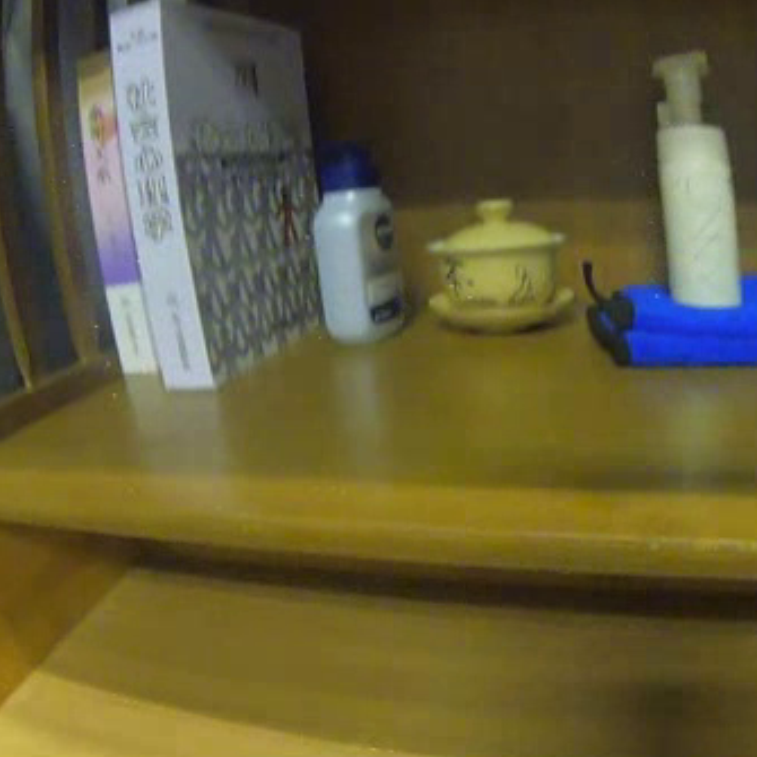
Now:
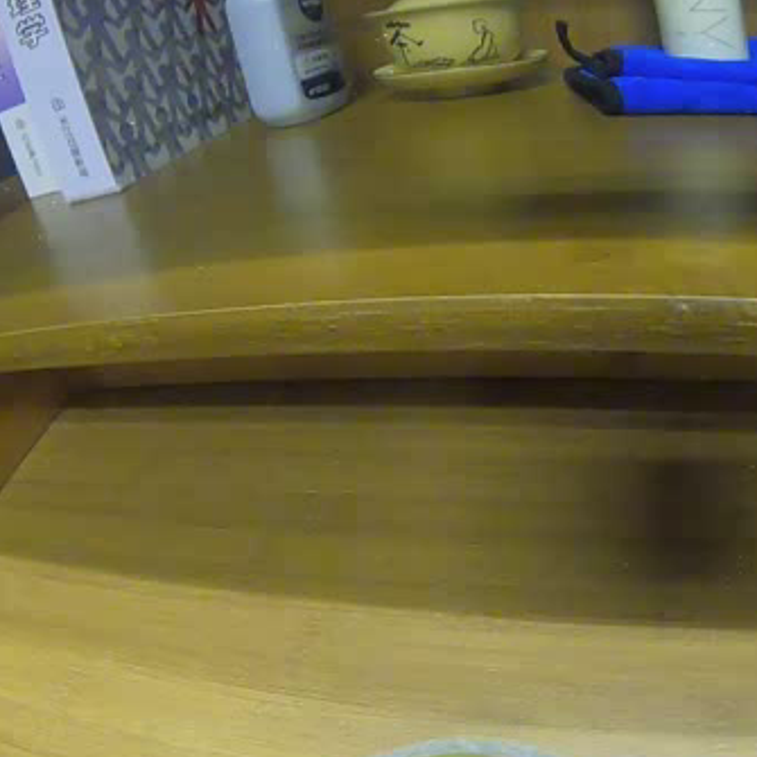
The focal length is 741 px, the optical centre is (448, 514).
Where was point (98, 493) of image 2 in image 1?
[166, 641]
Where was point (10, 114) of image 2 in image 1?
[118, 290]
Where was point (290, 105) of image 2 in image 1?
[359, 328]
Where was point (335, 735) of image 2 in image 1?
out of view
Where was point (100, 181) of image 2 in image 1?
[199, 377]
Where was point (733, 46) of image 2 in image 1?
[727, 293]
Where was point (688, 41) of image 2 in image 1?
[690, 287]
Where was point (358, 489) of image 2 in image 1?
[392, 661]
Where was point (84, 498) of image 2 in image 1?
[153, 644]
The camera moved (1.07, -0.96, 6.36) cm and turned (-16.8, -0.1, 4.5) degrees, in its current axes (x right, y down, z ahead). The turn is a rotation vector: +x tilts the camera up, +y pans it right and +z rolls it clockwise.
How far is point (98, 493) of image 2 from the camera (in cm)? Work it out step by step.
Same point in image 1: (166, 641)
Lens distortion: too large to triangulate
Depth by eye ≈ 29.0 cm
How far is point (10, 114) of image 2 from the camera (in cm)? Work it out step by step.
Same point in image 1: (118, 290)
Lens distortion: too large to triangulate
Depth by eye ≈ 27.5 cm
